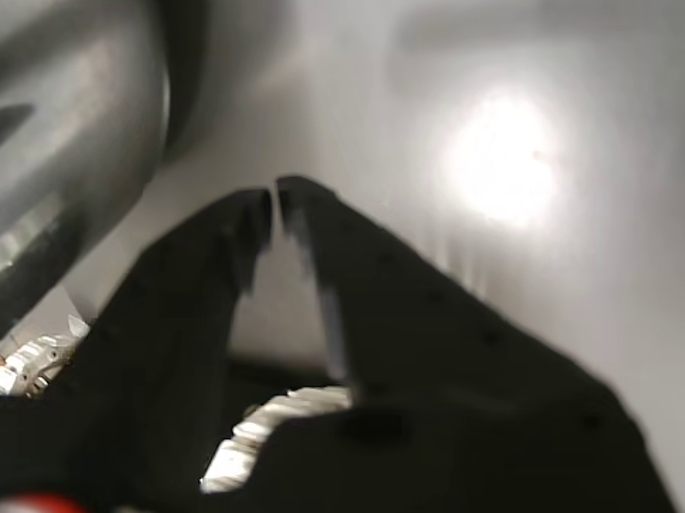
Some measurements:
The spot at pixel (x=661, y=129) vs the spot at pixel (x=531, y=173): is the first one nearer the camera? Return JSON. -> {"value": true}
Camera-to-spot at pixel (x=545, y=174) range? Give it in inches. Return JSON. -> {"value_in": 5}
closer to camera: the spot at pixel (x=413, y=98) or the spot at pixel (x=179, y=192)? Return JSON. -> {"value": "spot at pixel (x=413, y=98)"}
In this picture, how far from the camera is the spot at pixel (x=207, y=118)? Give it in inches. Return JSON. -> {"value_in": 7}
